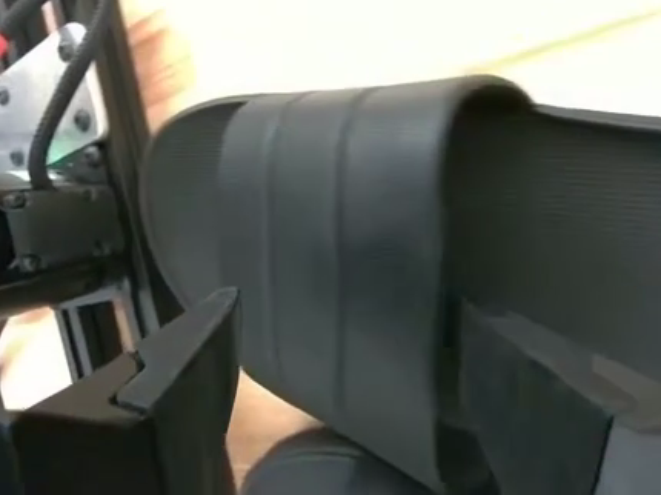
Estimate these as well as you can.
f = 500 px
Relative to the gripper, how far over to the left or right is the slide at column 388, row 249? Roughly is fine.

0.01 meters to the right

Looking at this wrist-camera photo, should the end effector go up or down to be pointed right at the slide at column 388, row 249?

up

